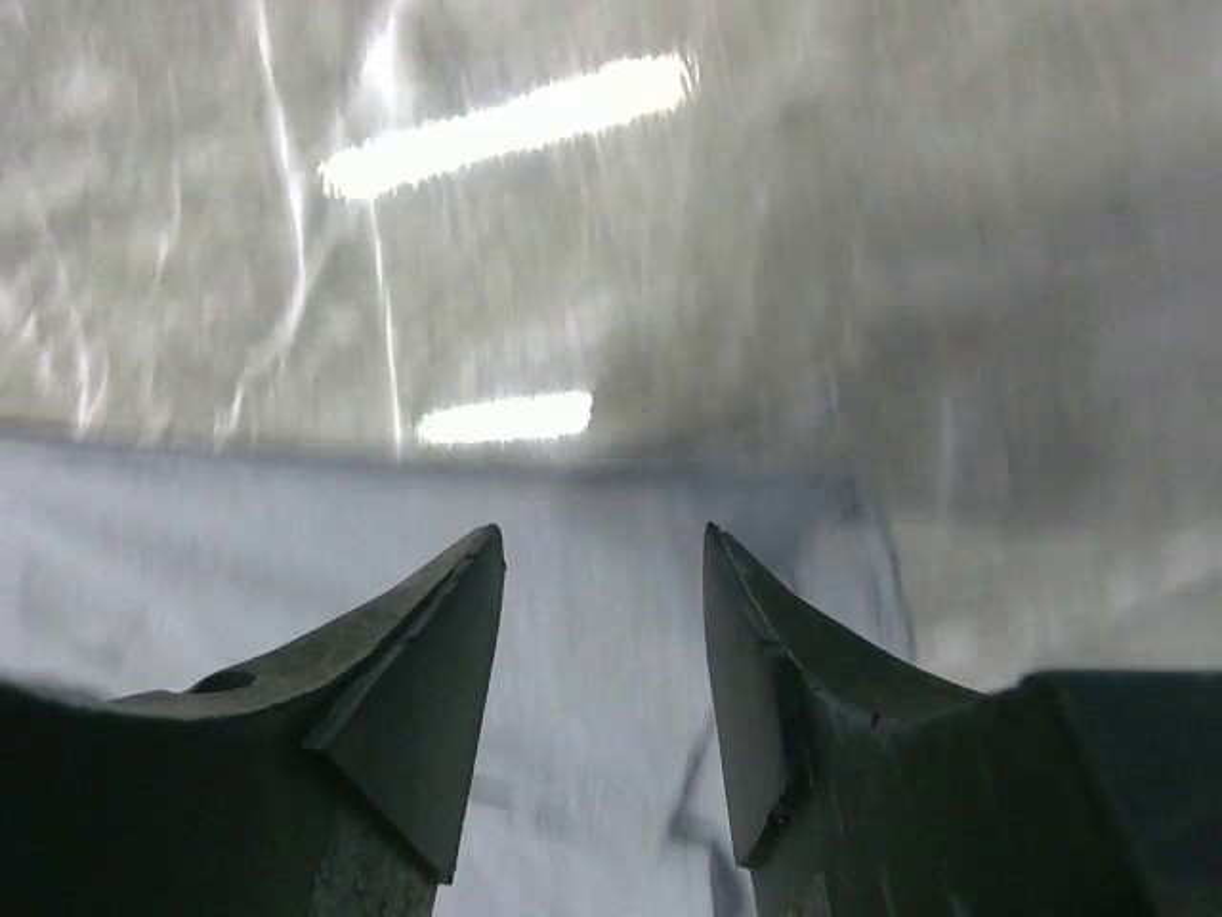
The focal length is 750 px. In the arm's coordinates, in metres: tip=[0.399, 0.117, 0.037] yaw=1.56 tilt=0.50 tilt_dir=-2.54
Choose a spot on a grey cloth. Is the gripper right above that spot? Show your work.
Grey cloth: at (159, 568)
Where the gripper would land: (636, 488)
Error right in the picture: about -0.155 m
Error up in the picture: about -0.055 m
Picture right, in the arm's axes = (cos(yaw), sin(yaw)) = (cos(1.56), sin(1.56)) = (0.011, 1.000)
Picture up, in the arm's axes = (-sin(yaw), cos(yaw)) = (-1.000, 0.011)
Move = error right * picture right + error up * picture up = -0.155 * (0.011, 1.000) + (-0.055) * (-1.000, 0.011) = (0.053, -0.156) m
Goal = tip + move = (0.399, 0.117) + (0.053, -0.156) = (0.452, -0.039) m
Length of the move = sqrt(0.053^2 + (-0.156)^2) = 0.165 m
Lined up (within 0.02 m)? 0.165 >= 0.02, so no
